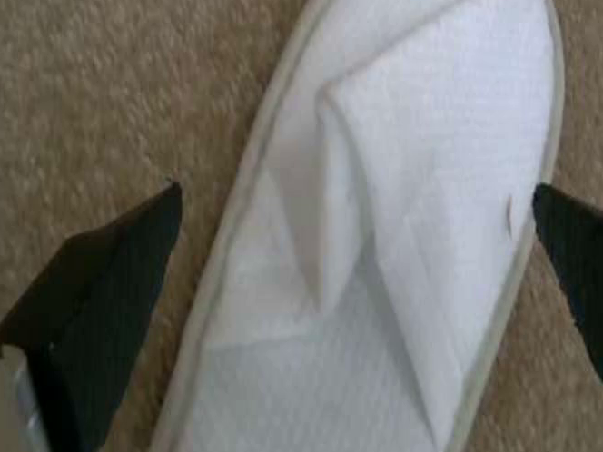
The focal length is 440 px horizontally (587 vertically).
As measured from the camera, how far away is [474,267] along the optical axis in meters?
0.162

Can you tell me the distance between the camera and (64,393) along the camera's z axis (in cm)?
7.5

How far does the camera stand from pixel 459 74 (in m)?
0.164

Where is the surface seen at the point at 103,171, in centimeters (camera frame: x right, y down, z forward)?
(-6.8, -1.4, 15.6)

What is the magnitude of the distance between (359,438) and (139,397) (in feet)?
0.233

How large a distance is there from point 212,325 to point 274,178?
0.143 feet

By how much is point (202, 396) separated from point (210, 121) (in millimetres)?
74

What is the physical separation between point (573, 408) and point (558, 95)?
0.100 meters

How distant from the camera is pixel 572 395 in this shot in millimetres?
166

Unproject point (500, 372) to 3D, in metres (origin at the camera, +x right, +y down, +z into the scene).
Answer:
(0.075, 0.041, 0.163)

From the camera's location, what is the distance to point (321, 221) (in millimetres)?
151

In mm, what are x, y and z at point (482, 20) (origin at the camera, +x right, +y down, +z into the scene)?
(72, -61, 170)

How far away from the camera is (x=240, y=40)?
17.7 cm

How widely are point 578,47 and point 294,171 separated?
0.508 feet

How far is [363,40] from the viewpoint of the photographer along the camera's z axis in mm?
169

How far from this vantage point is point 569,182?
188 millimetres

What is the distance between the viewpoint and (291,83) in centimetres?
16.8

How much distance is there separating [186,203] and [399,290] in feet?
0.256
